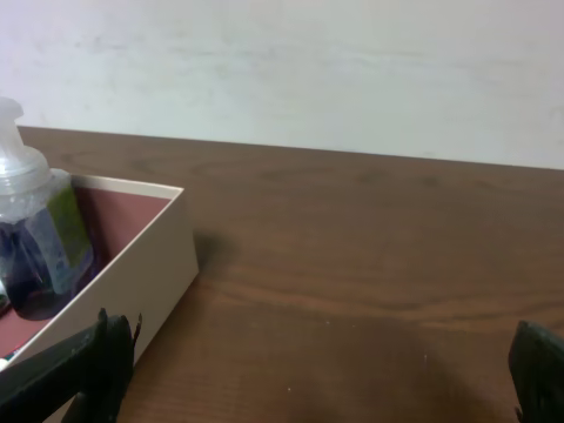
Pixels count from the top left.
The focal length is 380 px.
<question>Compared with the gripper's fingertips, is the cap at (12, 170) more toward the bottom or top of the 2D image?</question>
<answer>top</answer>
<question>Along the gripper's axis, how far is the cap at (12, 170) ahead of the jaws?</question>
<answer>about 6.9 inches</answer>
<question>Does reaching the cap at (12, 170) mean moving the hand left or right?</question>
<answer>left</answer>
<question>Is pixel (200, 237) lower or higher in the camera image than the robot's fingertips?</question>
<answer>higher</answer>
